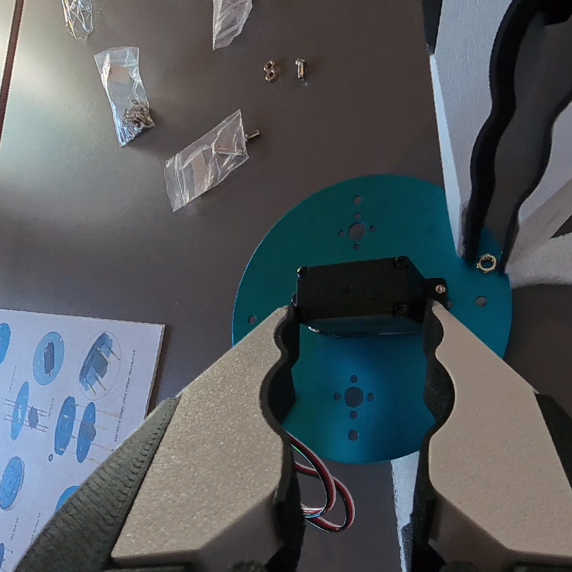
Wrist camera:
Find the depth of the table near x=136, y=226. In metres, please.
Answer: 0.320
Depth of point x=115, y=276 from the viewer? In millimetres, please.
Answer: 320
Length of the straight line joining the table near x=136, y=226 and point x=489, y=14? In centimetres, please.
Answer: 25.8
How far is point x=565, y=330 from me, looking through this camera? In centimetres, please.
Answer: 13.4
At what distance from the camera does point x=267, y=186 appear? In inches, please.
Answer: 9.9
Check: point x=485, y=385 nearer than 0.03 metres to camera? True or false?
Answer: False.
